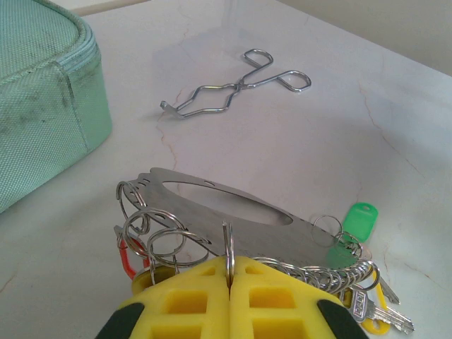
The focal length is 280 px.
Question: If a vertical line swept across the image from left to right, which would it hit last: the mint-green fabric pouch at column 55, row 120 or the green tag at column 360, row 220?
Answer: the green tag

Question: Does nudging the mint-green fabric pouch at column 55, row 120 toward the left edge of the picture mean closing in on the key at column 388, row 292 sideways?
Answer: no

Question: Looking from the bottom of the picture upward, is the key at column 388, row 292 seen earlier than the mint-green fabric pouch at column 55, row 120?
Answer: yes

